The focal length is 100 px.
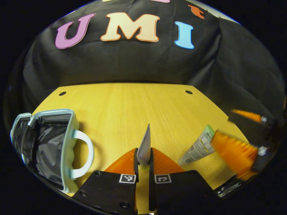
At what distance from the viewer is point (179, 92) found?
588 mm

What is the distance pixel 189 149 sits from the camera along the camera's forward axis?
6.98 inches

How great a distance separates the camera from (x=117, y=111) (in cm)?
37.0

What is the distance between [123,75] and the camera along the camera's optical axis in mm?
585

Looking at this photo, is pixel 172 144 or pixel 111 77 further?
pixel 111 77

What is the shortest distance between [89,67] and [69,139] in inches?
20.26

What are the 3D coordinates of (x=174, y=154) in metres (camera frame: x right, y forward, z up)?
(0.086, 0.230, -0.151)

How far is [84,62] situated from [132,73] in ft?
1.094

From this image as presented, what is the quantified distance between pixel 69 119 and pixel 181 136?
15.04 inches

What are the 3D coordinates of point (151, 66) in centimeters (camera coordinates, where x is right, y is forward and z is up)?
(5.0, 56.3, 30.1)

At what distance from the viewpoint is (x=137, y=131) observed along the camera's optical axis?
0.296m

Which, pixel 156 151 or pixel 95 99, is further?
pixel 95 99

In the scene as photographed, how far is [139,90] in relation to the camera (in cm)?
54.0

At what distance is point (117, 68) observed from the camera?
54.1cm

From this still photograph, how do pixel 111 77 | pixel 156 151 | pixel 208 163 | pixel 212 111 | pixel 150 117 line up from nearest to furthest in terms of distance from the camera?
pixel 156 151 → pixel 208 163 → pixel 150 117 → pixel 212 111 → pixel 111 77

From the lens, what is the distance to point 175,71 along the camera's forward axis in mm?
621

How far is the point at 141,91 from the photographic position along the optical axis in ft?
1.765

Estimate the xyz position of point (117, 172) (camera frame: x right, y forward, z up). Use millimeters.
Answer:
(-26, 69, -71)

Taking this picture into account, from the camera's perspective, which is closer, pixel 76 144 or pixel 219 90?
pixel 76 144

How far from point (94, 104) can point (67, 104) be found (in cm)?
16.1

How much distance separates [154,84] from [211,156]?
0.583 metres

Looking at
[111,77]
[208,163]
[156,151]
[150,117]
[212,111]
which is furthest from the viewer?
[111,77]

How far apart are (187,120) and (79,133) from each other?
1.301 ft
